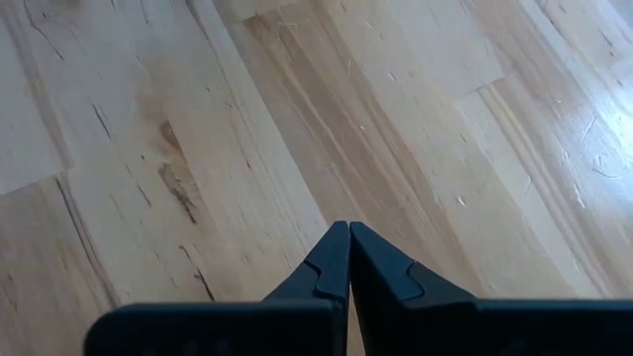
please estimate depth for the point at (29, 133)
From where the picture was taken, the point at (29, 133) is about 14.3 cm away.
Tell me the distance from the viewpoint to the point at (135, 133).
Measured from the camera, the point at (135, 133) is 14.8 cm away.
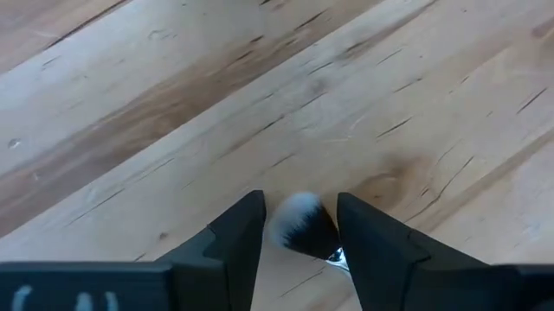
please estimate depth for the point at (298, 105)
From where the picture was taken, the point at (298, 105) is about 9.0 cm away.
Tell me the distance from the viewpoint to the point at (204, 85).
Measured from the camera, the point at (204, 85) is 8.5 cm away.
